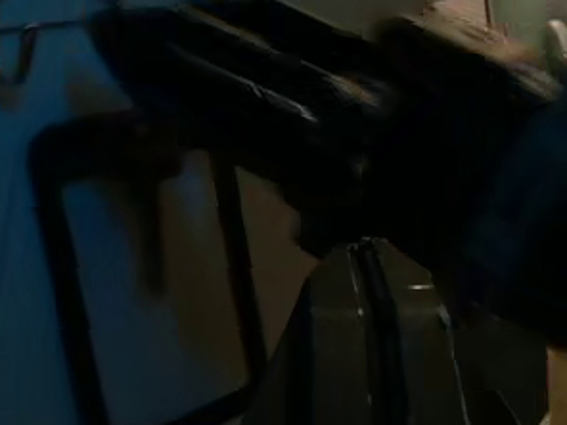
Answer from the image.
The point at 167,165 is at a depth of 26.2 centimeters.
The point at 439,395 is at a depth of 7.7 centimeters.
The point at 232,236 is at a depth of 28.8 centimeters.
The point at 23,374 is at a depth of 22.3 centimeters.
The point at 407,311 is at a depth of 8.7 centimeters.
